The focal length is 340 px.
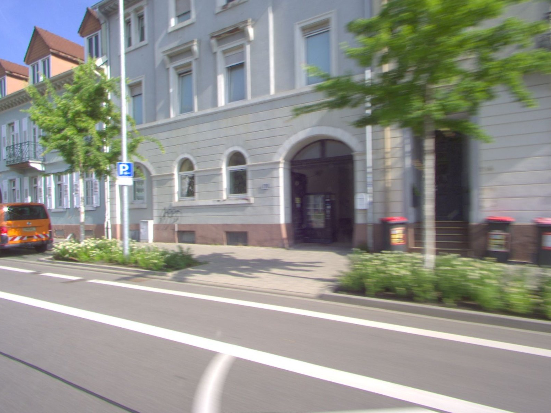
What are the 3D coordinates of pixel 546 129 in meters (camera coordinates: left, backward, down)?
(-6.52, -8.32, -1.78)

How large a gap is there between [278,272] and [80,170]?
7.89 meters

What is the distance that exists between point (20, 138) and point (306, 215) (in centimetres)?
1974

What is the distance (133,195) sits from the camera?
644 inches

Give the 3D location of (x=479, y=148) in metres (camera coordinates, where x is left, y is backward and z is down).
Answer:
(-5.34, -8.97, -1.45)

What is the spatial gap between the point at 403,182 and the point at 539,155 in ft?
10.3

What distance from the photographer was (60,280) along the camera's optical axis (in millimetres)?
8197

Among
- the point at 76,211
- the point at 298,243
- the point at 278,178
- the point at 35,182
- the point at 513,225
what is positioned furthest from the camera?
the point at 35,182

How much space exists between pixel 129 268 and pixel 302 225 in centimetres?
649

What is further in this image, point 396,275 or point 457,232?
point 457,232

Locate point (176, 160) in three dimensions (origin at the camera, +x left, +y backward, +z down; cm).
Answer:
(423, -1445, -190)

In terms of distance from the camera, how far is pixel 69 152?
10.6m

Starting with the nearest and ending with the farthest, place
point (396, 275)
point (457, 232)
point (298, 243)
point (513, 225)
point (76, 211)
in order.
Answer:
point (396, 275) < point (513, 225) < point (457, 232) < point (298, 243) < point (76, 211)

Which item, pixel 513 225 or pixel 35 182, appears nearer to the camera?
pixel 513 225

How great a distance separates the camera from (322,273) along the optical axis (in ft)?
26.0

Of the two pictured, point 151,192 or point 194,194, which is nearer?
point 151,192

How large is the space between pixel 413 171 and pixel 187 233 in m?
9.19

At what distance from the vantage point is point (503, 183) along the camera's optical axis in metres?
8.74

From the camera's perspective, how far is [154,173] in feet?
49.7

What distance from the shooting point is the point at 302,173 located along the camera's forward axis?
13772 millimetres

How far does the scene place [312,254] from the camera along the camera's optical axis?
1063 centimetres

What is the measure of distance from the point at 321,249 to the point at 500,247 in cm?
511

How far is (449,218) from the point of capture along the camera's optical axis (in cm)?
1053
